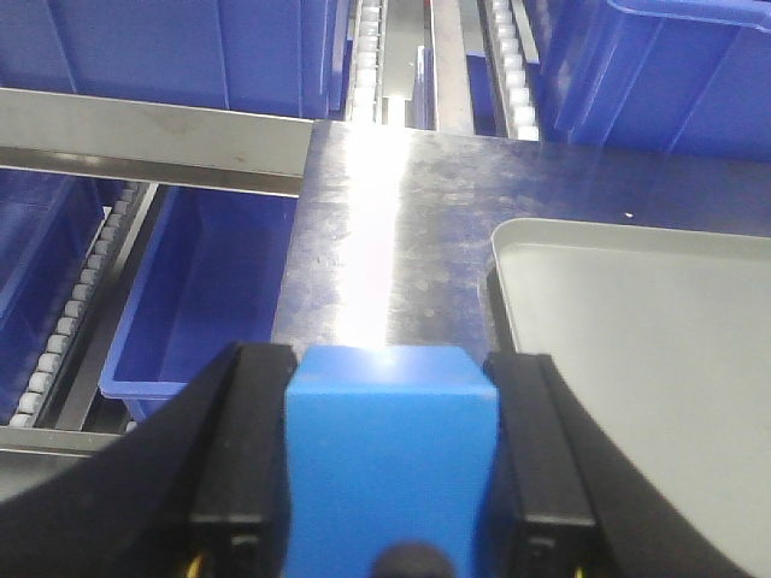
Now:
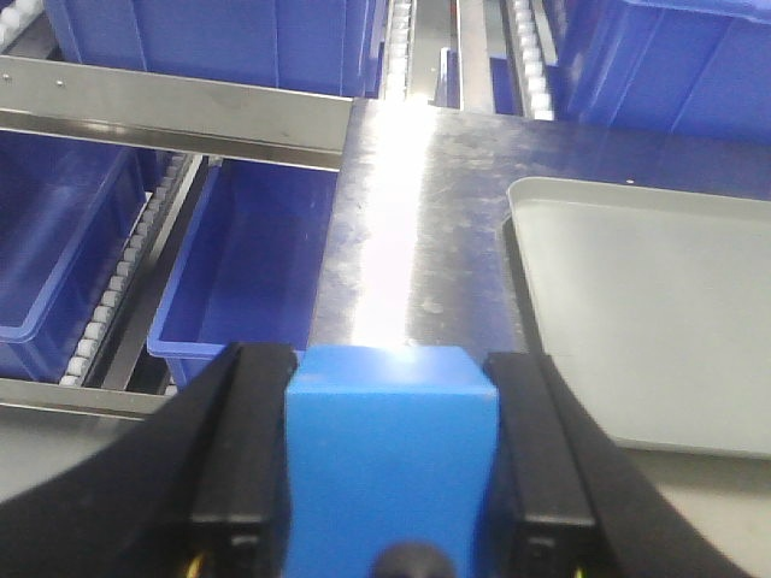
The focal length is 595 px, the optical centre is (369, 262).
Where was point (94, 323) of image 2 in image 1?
[48, 354]
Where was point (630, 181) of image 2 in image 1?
[628, 215]
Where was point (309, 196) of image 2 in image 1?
[281, 206]
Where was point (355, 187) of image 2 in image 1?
[315, 233]
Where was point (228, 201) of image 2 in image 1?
[191, 216]
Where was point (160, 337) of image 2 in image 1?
[115, 376]
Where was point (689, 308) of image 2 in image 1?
[708, 381]
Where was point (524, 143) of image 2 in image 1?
[508, 171]
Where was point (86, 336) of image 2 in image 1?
[39, 369]
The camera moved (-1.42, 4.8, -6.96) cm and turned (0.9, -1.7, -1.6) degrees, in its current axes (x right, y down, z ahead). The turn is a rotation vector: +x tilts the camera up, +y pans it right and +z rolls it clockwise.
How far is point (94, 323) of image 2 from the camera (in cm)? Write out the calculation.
In image 1: (48, 354)
Lens distortion: small
With the camera's turn undone = (48, 354) rotated by (-0.9, 1.7, 1.6) degrees = (67, 353)
Disparity in y = 353 − 323 = 30 px
Pixels from centre = 353 − 262 = 91 px
Depth = (focal length × move down − pixels from centre × move ahead) / disparity = (595 × 4.8 − 91 × (-6.96)) / 30 = (2856 − (-633.36)) / 30 = 3489.36 / 30 = 116.3 cm
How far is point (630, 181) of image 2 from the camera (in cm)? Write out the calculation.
In image 1: (628, 215)
Lens distortion: small
With the camera's turn undone = (628, 215) rotated by (-0.9, 1.7, 1.6) degrees = (650, 231)
Disparity in y = 231 − 181 = 50 px
Pixels from centre = 231 − 262 = -31 px
Depth = (focal length × move down − pixels from centre × move ahead) / disparity = (595 × 4.8 − (-31) × (-6.96)) / 50 = (2856 − 215.76) / 50 = 2640.24 / 50 = 52.8 cm
